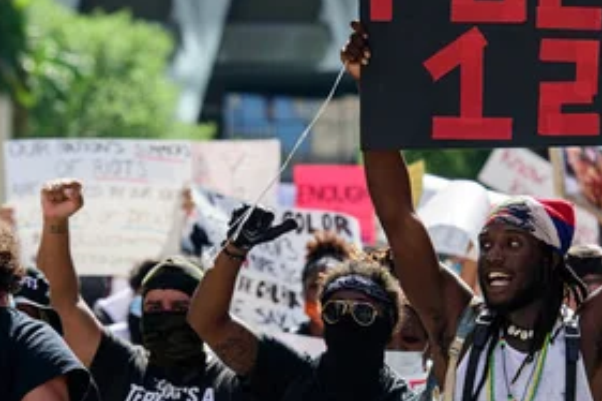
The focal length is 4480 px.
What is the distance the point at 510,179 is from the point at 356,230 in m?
9.54

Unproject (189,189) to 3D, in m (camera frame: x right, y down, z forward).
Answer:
(-0.58, -0.06, 23.28)

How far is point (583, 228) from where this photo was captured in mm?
27229

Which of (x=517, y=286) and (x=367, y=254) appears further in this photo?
(x=367, y=254)

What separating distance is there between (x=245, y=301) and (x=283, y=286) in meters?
0.19

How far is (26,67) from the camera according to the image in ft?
254

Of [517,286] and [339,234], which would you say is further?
[339,234]

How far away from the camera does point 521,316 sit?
10.8 m

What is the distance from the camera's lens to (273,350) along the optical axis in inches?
515

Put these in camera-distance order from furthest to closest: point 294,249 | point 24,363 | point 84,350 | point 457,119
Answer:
point 294,249, point 84,350, point 457,119, point 24,363

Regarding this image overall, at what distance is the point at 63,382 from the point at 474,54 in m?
2.23

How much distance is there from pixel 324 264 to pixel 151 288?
3831 millimetres

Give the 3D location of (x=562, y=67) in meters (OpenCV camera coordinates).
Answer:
(0.67, -0.34, 11.52)

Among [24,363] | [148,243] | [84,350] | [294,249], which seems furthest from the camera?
[148,243]

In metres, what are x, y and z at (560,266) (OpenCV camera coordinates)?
(0.64, 0.16, 10.98)

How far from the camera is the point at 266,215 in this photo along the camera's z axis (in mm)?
12175

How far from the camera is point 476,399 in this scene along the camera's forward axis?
35.0ft

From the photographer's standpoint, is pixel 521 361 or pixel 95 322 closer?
pixel 521 361

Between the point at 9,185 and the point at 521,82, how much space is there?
14.9 meters

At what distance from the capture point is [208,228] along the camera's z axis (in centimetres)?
2220

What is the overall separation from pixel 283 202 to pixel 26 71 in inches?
1664

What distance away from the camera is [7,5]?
7537 centimetres

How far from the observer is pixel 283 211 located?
19.9m
